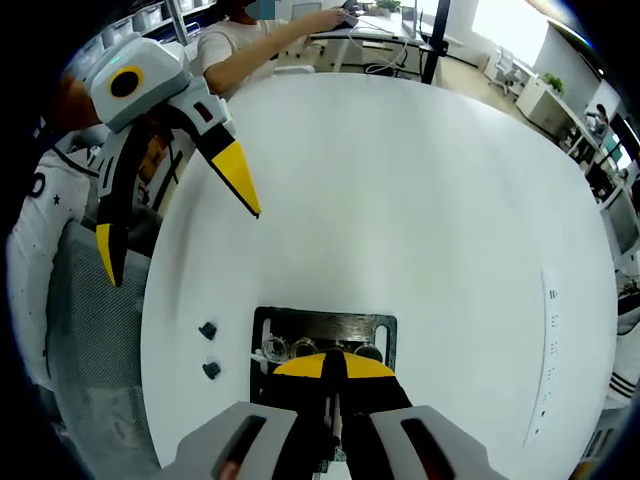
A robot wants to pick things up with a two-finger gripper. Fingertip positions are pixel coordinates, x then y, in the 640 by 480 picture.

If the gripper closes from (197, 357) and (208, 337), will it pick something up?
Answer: No

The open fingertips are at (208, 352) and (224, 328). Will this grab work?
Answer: No

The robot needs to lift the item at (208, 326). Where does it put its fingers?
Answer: [[202, 341], [219, 318]]

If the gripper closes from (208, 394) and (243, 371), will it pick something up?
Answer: No

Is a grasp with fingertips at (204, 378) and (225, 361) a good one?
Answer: Yes

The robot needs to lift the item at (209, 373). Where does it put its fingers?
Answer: [[203, 348], [223, 391]]

